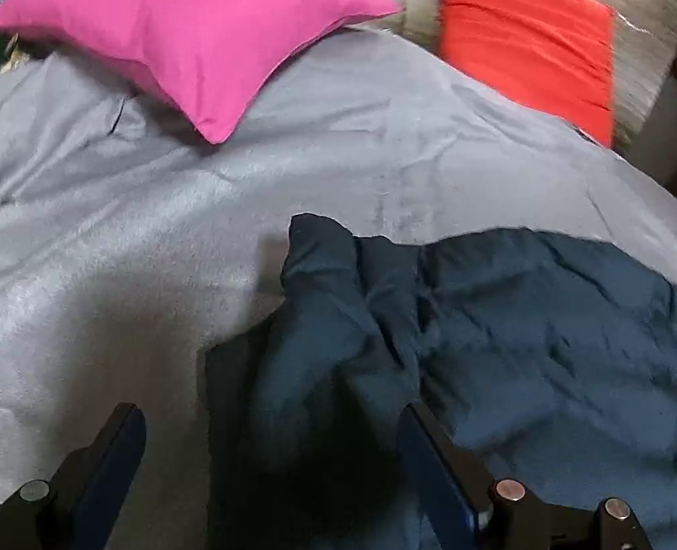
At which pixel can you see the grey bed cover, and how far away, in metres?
(56, 271), 0.230 metres

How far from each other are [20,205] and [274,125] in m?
0.265

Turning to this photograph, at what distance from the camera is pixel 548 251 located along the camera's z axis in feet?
0.706

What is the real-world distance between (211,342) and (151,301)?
0.049 metres

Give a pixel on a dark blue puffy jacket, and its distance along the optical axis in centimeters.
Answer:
[522,351], 17.6 centimeters

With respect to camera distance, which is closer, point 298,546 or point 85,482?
point 85,482

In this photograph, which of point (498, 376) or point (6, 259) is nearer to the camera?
point (498, 376)

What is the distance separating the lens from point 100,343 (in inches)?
8.08

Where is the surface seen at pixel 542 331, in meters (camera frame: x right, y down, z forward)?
(0.102, 0.026, 0.184)

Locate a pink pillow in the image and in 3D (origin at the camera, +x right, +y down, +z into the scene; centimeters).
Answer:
(196, 18), at (-11.2, -22.6, 28.8)

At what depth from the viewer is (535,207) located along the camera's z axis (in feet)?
1.298

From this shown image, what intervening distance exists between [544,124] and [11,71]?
728 millimetres

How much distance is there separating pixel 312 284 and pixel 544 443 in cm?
12.6

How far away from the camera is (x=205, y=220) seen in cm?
28.6

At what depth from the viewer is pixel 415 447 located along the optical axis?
0.097 meters

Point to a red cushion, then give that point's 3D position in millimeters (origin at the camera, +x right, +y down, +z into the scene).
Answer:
[529, 38], at (379, -443, 618)

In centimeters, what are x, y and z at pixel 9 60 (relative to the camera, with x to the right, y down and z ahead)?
(-40.4, -29.4, 34.4)

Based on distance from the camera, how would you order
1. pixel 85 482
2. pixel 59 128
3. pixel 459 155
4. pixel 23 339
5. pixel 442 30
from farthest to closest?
pixel 442 30 > pixel 459 155 > pixel 59 128 > pixel 23 339 > pixel 85 482

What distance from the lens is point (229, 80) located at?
311 millimetres

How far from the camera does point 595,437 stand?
0.147 m

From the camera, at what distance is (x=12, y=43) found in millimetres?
348
